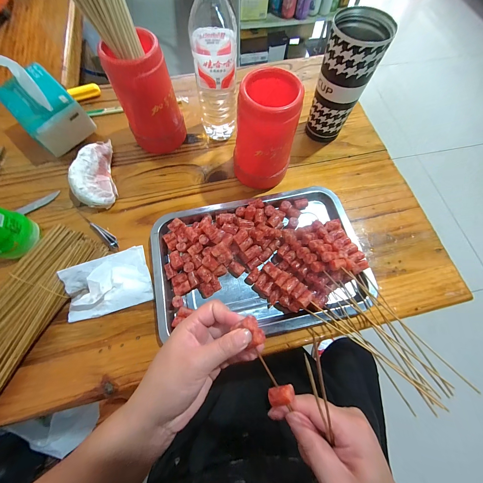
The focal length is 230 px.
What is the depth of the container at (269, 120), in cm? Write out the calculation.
Edges: (273, 66), (256, 189)
Actual size: about 18.6 cm
Size in pixels = sqrt((273 - 256)^2 + (189 - 66)^2) = 124 px
Depth = focal length * actual size / size in pixels = 230 * 18.6 / 124 = 34.5 cm
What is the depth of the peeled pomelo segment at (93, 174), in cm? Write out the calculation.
Edges: (95, 142), (95, 208)
Actual size: about 11.3 cm
Size in pixels = 208 - 142 = 66 px
Depth = focal length * actual size / size in pixels = 230 * 11.3 / 66 = 39.4 cm
